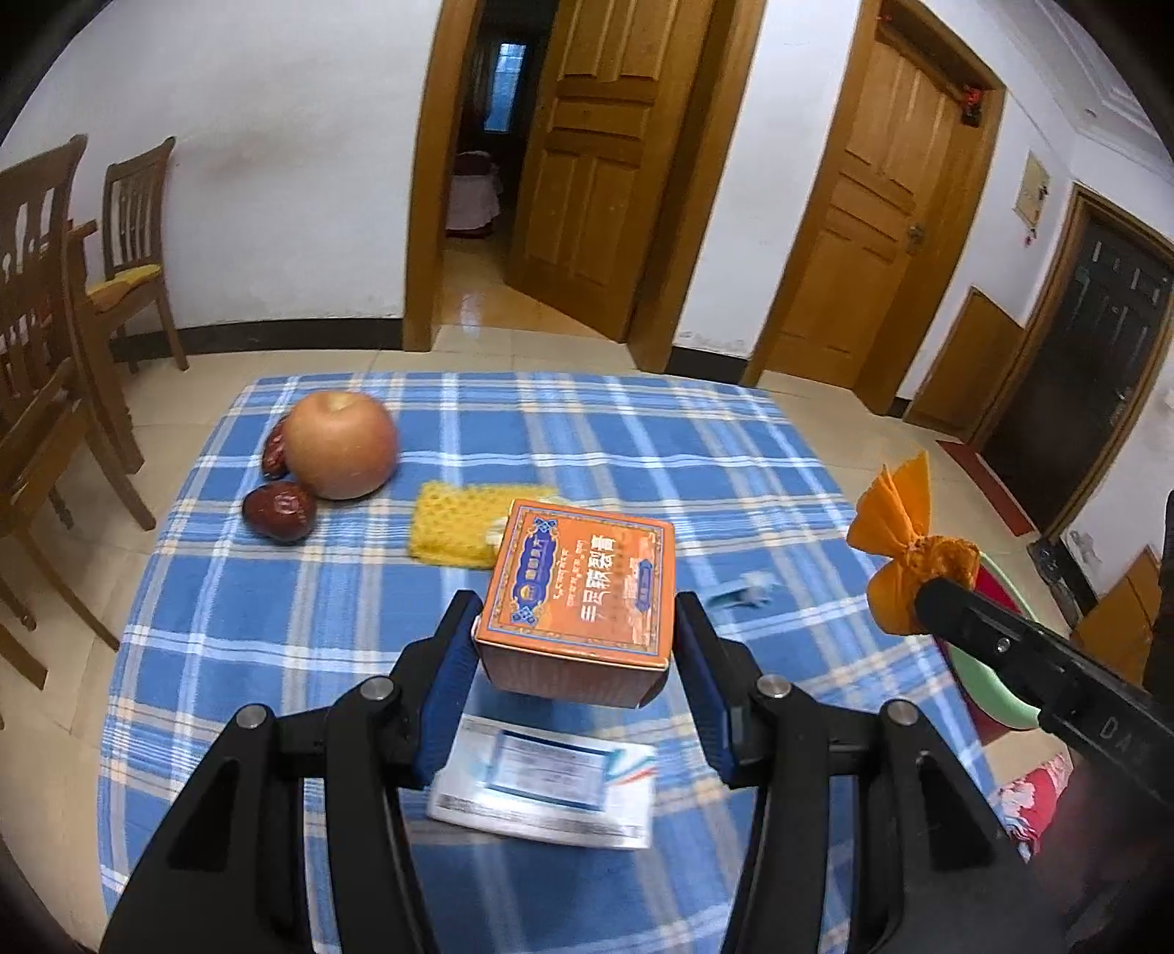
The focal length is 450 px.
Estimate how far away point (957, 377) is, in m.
1.845
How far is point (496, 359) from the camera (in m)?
1.562
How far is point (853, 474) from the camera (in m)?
1.478
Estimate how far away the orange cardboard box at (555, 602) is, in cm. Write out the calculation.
Physical size ~ 4.6 cm
Endpoints: (487, 591), (673, 621)
Apparent size = sqrt((673 - 487)**2 + (621 - 591)**2) = 188 px
Distance from the camera = focal length * physical size / apparent size = 450 * 4.6 / 188 = 11.0 cm
